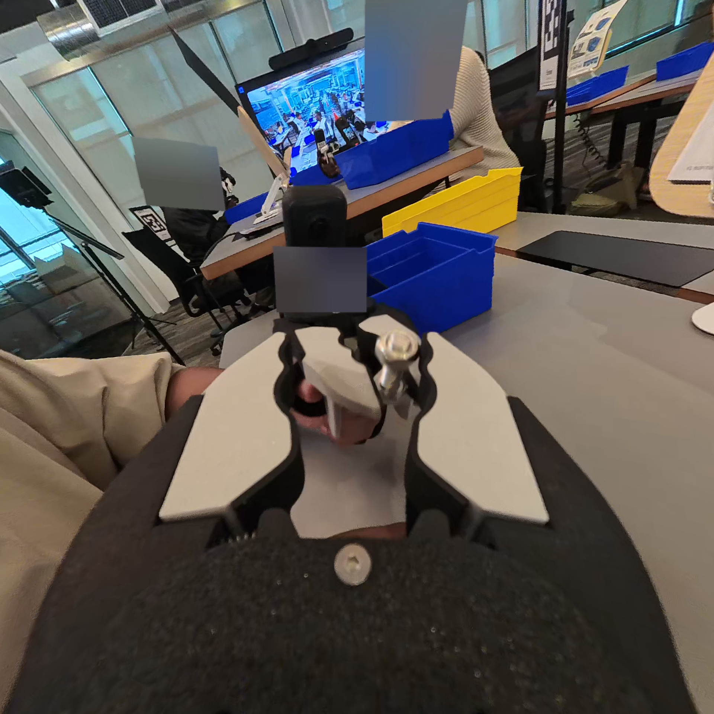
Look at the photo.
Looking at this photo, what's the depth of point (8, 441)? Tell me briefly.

Relative to the camera, point (8, 441) sits at a depth of 264 millimeters.

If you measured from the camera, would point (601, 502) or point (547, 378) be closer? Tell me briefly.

Between point (601, 502) and point (547, 378), the one that comes first in depth is point (601, 502).

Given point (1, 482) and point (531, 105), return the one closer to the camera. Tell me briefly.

Between point (531, 105) and point (1, 482), the nearer to the camera turns out to be point (1, 482).

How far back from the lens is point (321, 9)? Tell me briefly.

The camera is separated from point (321, 9) by 3533 millimeters.

